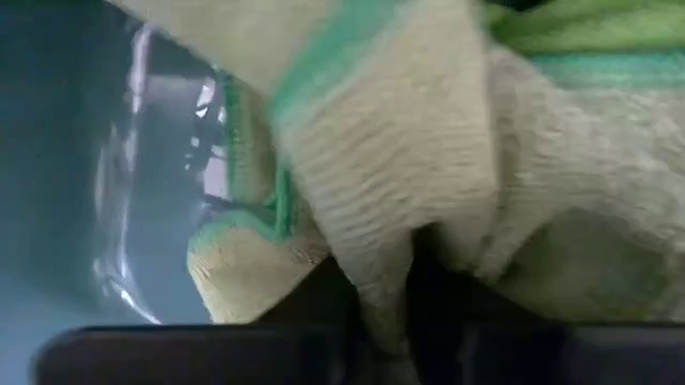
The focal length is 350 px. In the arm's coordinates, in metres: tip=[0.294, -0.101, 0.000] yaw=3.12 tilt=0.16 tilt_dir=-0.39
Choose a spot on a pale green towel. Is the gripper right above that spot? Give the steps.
Pale green towel: at (428, 159)
Where the gripper would land: (382, 250)
Error right in the picture ≈ 0.010 m
Error up in the picture ≈ 0.034 m
Picture right, in the arm's axes = (cos(yaw), sin(yaw)) = (cos(3.12), sin(3.12)) = (-1.000, 0.022)
Picture up, in the arm's axes = (-sin(yaw), cos(yaw)) = (-0.022, -1.000)
Move = error right × picture right + error up × picture up = 0.010 × (-1.000, 0.022) + 0.034 × (-0.022, -1.000) = (-0.011, -0.034) m
Goal = tip + move = (0.294, -0.101) + (-0.011, -0.034) = (0.283, -0.135) m
Length of the move = √((-0.011)² + (-0.034)²) = 0.036 m
Lined up (within 0.02 m)? 0.036 ≥ 0.02, so no
